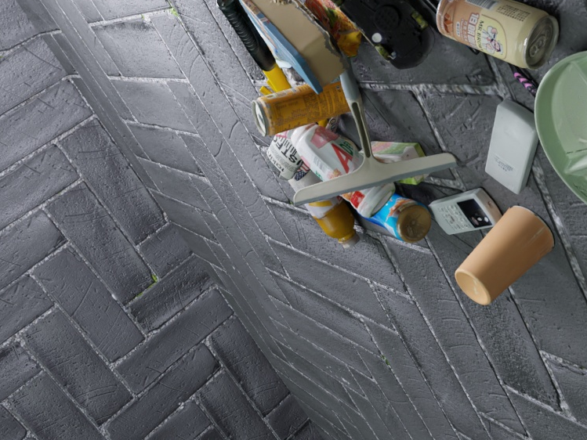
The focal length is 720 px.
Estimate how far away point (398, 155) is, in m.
1.062
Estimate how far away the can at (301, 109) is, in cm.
105.3
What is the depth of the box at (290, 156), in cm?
118.6
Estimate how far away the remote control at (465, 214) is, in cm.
104.6
